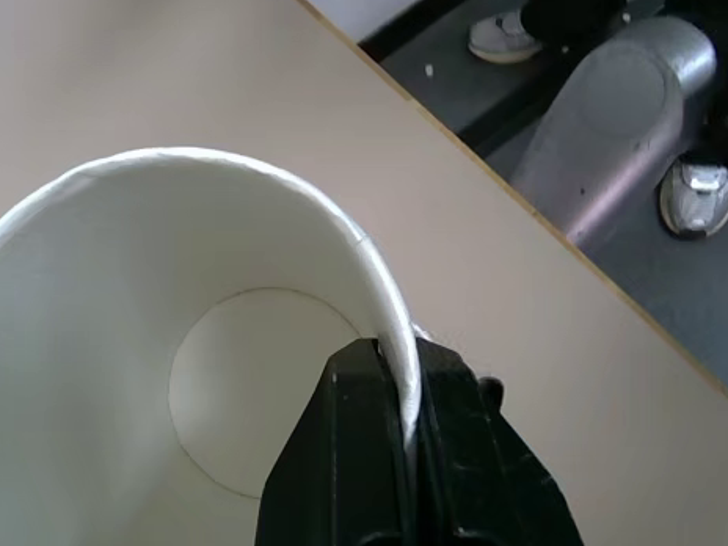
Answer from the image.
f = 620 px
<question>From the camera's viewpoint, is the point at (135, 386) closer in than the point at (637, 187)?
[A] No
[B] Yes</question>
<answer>[B] Yes</answer>
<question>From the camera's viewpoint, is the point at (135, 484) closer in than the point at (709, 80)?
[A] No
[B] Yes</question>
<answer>[B] Yes</answer>
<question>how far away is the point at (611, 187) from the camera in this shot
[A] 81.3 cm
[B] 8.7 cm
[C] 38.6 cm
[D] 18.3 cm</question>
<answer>[C] 38.6 cm</answer>
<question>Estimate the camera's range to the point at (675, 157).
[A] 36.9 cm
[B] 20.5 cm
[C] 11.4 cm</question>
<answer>[A] 36.9 cm</answer>
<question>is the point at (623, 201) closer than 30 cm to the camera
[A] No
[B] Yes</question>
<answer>[A] No</answer>
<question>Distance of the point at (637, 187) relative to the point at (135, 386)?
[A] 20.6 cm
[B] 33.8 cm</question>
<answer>[B] 33.8 cm</answer>
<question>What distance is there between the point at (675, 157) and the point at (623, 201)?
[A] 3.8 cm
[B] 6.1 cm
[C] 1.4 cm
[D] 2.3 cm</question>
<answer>[A] 3.8 cm</answer>
